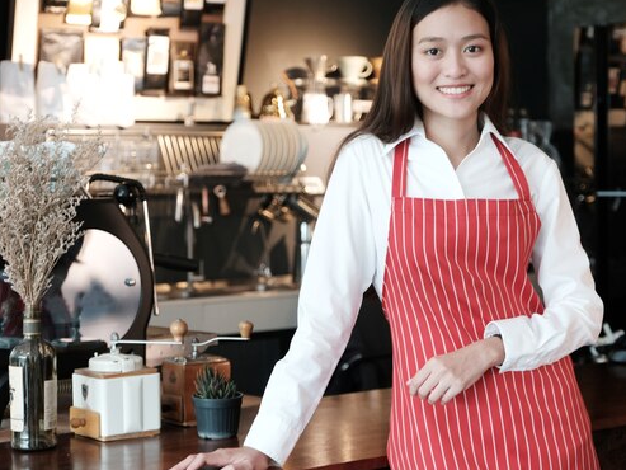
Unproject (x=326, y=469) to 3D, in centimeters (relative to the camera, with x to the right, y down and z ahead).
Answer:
(2, 39, 213)

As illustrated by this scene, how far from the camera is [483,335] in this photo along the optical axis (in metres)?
2.07

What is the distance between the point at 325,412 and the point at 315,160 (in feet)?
11.8

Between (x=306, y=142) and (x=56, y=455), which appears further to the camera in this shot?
(x=306, y=142)

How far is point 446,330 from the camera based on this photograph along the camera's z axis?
2071 millimetres

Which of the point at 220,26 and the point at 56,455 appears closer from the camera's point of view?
the point at 56,455

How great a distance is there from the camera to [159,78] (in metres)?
5.75

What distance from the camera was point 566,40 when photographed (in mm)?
7497

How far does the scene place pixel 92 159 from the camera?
2307 millimetres

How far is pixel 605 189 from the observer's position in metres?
6.77

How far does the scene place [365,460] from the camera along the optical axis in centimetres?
218

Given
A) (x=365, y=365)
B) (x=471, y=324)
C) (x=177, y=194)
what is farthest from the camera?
(x=177, y=194)

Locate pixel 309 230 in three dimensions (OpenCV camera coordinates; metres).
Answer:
(-0.02, -0.02, 5.97)

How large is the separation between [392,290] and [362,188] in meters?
0.18

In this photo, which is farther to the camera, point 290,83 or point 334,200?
point 290,83

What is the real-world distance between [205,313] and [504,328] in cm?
333

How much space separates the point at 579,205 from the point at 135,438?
4964 millimetres

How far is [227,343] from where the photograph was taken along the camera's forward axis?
16.5 feet

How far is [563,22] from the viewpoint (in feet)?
24.6

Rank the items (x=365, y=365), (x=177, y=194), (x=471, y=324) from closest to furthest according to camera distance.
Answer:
(x=471, y=324) < (x=365, y=365) < (x=177, y=194)

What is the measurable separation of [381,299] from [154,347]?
803 millimetres

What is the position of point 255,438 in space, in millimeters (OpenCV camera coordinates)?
(-92, 329, 2058)

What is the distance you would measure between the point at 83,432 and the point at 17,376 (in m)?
0.19
